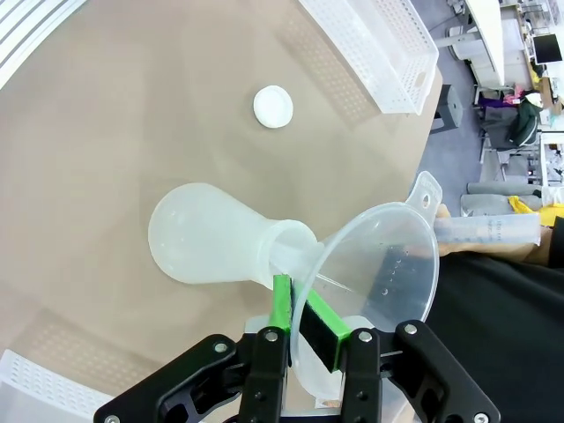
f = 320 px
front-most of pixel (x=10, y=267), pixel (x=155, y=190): pixel (x=10, y=267)
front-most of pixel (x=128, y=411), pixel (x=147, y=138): pixel (x=128, y=411)
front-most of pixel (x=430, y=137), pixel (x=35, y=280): pixel (x=35, y=280)
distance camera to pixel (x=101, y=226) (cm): 27.2
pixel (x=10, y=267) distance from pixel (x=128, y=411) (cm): 25.2
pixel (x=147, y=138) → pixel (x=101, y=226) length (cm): 9.8
